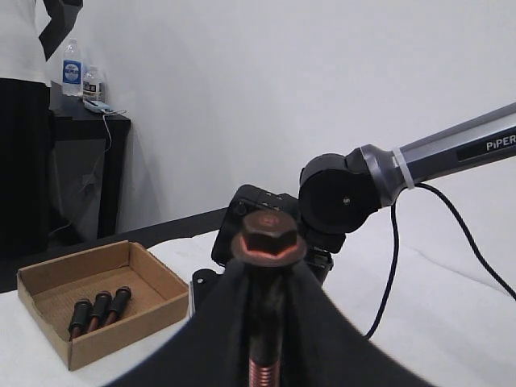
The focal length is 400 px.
depth from camera for the cardboard box ~20.8 inches
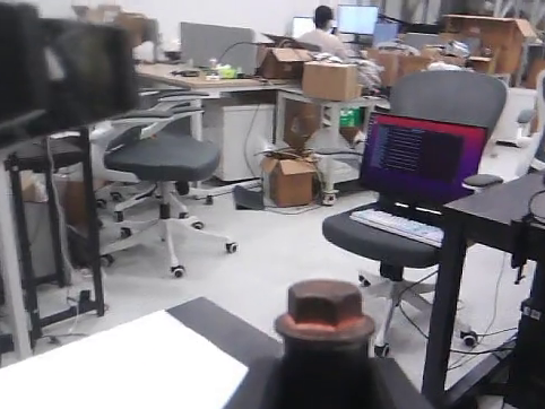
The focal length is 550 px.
depth from camera for the rusty hex-head bolt at (326,315) ~4.1 inches
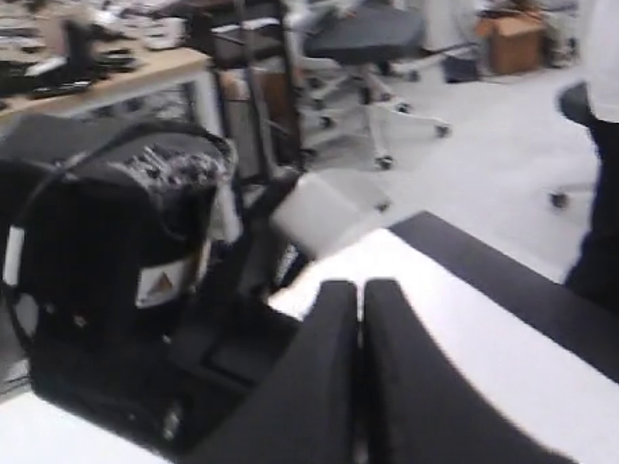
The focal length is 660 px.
depth from camera for the box at (514,35) ~125.4 inches
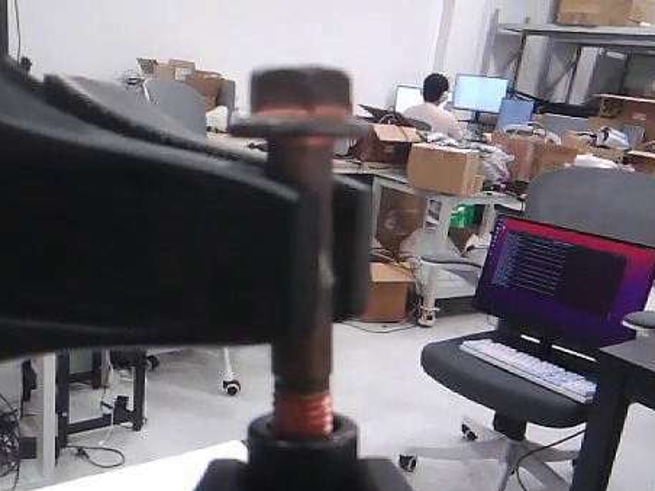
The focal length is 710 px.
depth from camera for the box at (445,170) ~124.9 inches
